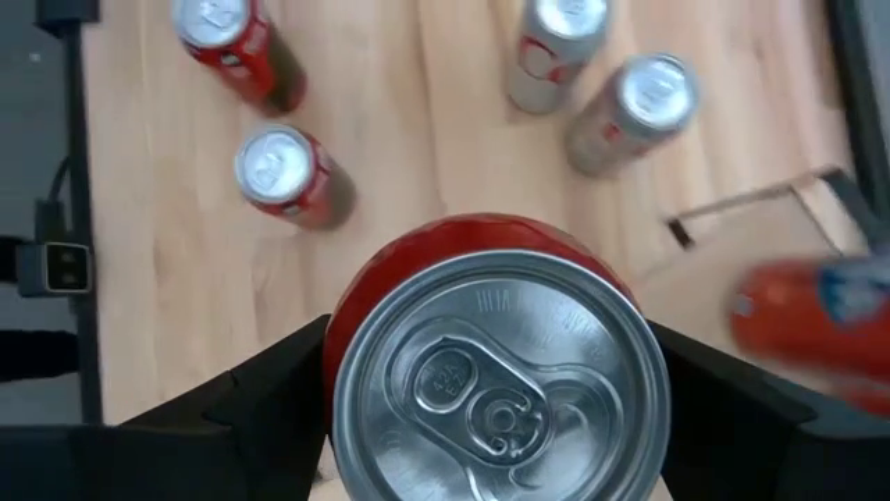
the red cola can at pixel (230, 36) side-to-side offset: left: 159 mm
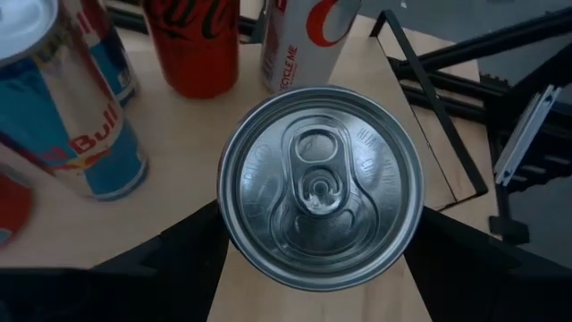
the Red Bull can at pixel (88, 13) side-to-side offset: left: 131 mm
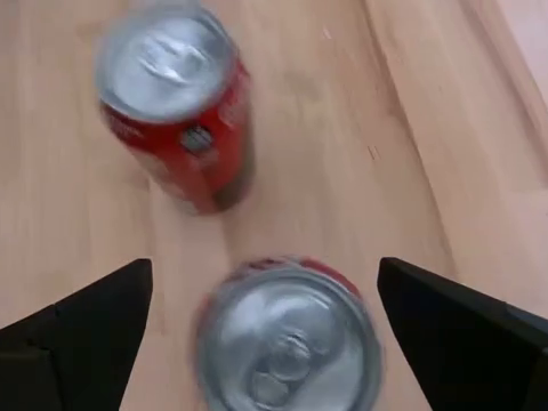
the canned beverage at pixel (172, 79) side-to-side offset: left: 33 mm
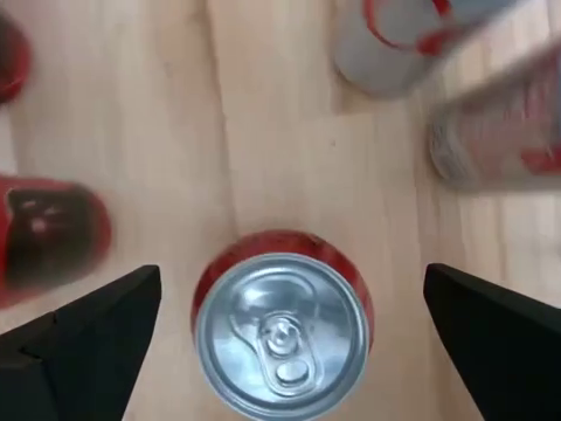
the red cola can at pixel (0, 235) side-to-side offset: left: 108 mm
